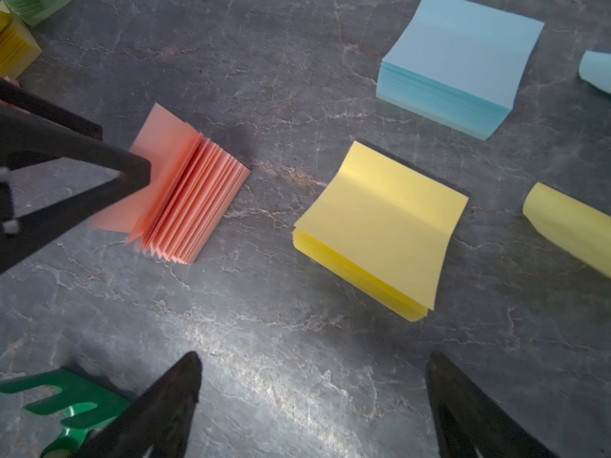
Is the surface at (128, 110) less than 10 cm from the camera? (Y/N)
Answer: N
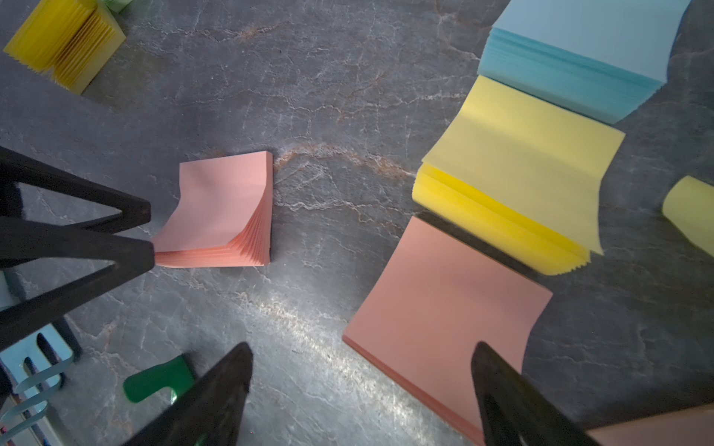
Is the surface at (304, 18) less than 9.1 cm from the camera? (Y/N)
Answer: N
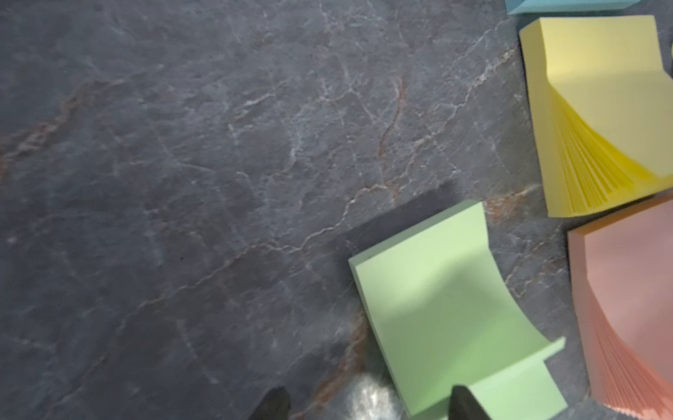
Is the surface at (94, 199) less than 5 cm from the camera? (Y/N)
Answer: N
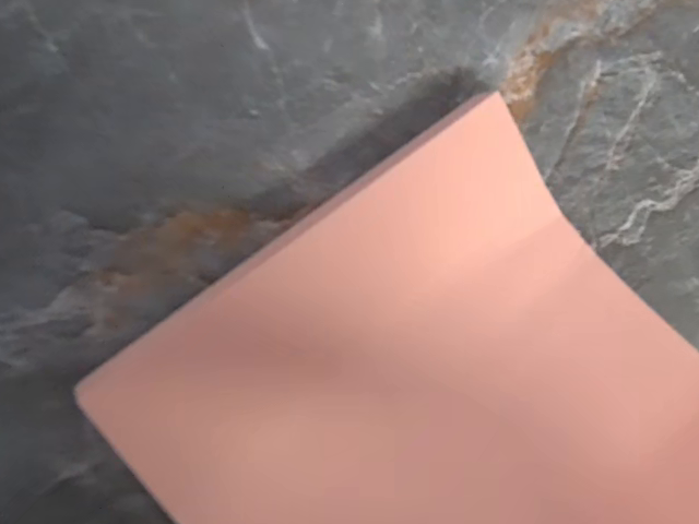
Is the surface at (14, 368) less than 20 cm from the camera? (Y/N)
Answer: Y
